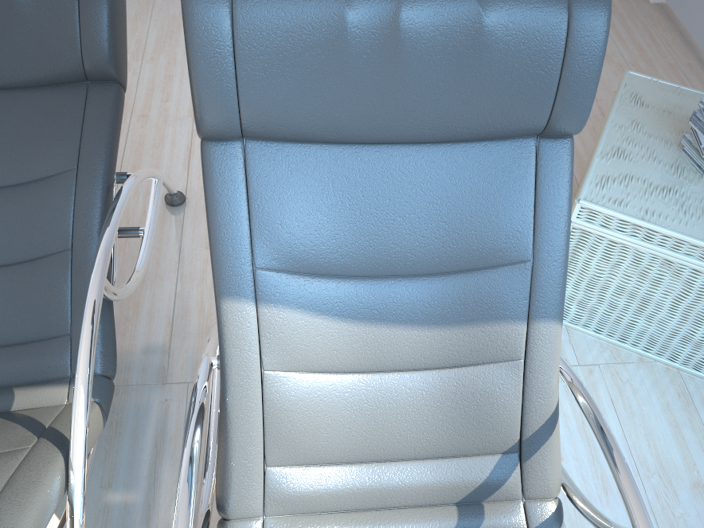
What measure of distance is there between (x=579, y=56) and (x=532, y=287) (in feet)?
1.43

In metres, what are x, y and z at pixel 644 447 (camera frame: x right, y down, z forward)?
(0.84, 0.52, 2.01)

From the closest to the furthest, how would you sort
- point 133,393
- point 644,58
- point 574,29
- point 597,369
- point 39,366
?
1. point 574,29
2. point 39,366
3. point 133,393
4. point 597,369
5. point 644,58

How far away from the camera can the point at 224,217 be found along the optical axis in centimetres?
129

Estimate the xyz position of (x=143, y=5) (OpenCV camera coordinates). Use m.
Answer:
(-1.01, -1.26, 3.43)

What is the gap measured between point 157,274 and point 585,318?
54.8 inches

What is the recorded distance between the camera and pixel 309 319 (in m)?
1.35

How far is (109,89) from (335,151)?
2.55 ft

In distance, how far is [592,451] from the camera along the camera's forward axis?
6.54 ft

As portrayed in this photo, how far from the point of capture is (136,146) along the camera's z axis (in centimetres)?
274

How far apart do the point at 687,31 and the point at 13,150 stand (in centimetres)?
318

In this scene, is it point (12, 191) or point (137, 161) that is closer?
point (12, 191)

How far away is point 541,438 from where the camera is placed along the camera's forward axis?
56.3 inches

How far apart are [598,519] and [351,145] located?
2.78 ft

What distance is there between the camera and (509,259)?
1366mm

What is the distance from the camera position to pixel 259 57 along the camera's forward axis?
1.17m

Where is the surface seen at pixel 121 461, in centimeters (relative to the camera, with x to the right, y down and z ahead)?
(-62, 53, 190)

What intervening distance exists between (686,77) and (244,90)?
9.13 ft

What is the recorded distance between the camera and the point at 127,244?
241 cm

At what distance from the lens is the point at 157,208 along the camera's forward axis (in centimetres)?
211

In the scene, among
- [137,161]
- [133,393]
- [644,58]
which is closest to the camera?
[133,393]

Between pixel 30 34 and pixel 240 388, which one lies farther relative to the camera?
pixel 30 34

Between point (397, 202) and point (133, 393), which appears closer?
point (397, 202)
